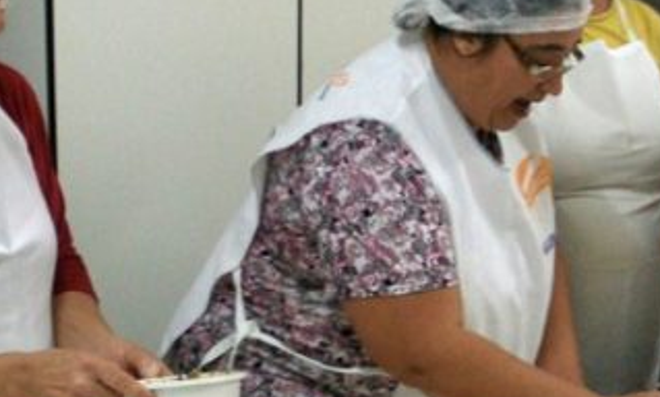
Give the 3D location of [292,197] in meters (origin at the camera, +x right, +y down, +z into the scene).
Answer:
(-0.05, 0.00, 1.73)

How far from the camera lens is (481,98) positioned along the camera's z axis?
1.80 m

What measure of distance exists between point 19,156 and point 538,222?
714mm

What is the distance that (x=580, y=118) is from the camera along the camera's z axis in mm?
2301

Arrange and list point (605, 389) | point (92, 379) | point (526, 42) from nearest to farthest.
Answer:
1. point (92, 379)
2. point (526, 42)
3. point (605, 389)

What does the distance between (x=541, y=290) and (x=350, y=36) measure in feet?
3.16

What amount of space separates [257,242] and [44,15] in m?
0.88

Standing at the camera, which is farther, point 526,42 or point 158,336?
point 158,336

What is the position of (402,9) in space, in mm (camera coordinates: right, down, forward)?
(98, -255, 1846)

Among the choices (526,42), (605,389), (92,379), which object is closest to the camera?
(92,379)

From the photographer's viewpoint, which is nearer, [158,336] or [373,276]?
[373,276]

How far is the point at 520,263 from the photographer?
6.11 feet

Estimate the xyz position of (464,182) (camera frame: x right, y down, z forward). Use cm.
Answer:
(18, -2, 179)

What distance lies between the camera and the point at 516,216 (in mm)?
1862

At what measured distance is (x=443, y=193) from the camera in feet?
5.72

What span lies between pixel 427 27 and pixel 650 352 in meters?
0.89

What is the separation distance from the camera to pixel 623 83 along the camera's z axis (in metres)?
2.33

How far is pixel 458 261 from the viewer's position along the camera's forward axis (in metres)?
1.77

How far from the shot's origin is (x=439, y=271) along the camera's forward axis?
1.64 m

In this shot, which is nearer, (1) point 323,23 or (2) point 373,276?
(2) point 373,276

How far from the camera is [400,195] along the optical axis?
167 cm

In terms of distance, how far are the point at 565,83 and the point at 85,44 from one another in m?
0.87

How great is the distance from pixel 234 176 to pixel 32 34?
1.52ft
